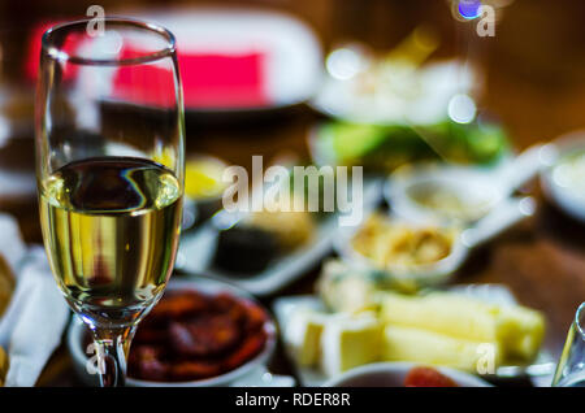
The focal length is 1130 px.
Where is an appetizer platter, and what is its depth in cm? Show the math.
Location: (408, 327)
Edges: (278, 320), (541, 335)
Size in pixels = √((541 − 278)² + (335 − 320)²) = 263 px
Actual size ≈ 15.1 cm
Depth = focal length × actual size ÷ size in pixels = 1130 × 15.1 ÷ 263 = 64.9 cm
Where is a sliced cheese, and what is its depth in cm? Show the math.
Location: (469, 321)
Edges: (382, 303), (542, 337)
Size in pixels = √((542 − 382)² + (337 − 303)²) = 164 px
Actual size ≈ 9.4 cm
Depth = focal length × actual size ÷ size in pixels = 1130 × 9.4 ÷ 164 = 64.8 cm
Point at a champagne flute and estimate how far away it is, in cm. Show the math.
Location: (111, 174)
Edges: (108, 18), (113, 385)
Size in pixels = √((113 − 108)² + (385 − 18)²) = 367 px
Actual size ≈ 16.8 cm
Depth = focal length × actual size ÷ size in pixels = 1130 × 16.8 ÷ 367 = 51.7 cm
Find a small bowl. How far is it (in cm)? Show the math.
Location: (215, 381)
Edges: (69, 352), (274, 334)
Size in pixels = √((274 − 69)² + (352 − 334)²) = 206 px
Actual size ≈ 11.3 cm
Depth = focal length × actual size ÷ size in pixels = 1130 × 11.3 ÷ 206 = 62.0 cm
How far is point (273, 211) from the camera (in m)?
0.828
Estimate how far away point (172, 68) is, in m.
0.511
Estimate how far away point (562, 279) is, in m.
0.759
